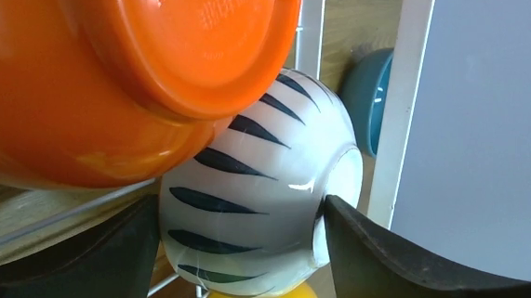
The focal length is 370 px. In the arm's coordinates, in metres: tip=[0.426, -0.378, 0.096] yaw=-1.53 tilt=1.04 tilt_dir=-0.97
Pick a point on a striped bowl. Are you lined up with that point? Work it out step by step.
Striped bowl: at (243, 225)
Going straight down, the gripper lands at: (241, 203)
Offset right in the image: about -0.019 m
Offset up in the image: about 0.006 m (as if seen from straight overhead; perspective puts the point's pixel below the landing spot)
Image right, in the arm's axes = (cos(yaw), sin(yaw)) = (cos(-1.53), sin(-1.53)) = (0.041, -0.999)
Image up, in the arm's axes = (-sin(yaw), cos(yaw)) = (0.999, 0.041)
Move = offset right * image right + offset up * image up = -0.019 * (0.041, -0.999) + 0.006 * (0.999, 0.041) = (0.005, 0.019) m
Target = tip + move = (0.426, -0.378) + (0.005, 0.019) = (0.431, -0.359) m
Distance to move = sqrt(0.005^2 + 0.019^2) = 0.01965 m
Lined up (within 0.02 m)? 0.01965 < 0.02, so yes
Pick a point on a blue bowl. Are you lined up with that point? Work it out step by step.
Blue bowl: at (363, 92)
Going straight down, the gripper lands at: (241, 203)
Offset right in the image: about 0.231 m
Offset up in the image: about -0.002 m
Image right, in the arm's axes = (cos(yaw), sin(yaw)) = (cos(-1.53), sin(-1.53)) = (0.041, -0.999)
Image up, in the arm's axes = (-sin(yaw), cos(yaw)) = (0.999, 0.041)
Move = offset right * image right + offset up * image up = 0.231 * (0.041, -0.999) + (-0.002) * (0.999, 0.041) = (0.007, -0.231) m
Target = tip + move = (0.426, -0.378) + (0.007, -0.231) = (0.433, -0.609) m
Distance to move = sqrt(0.007^2 + (-0.231)^2) = 0.231 m
Lined up (within 0.02 m)? 0.231 >= 0.02, so no
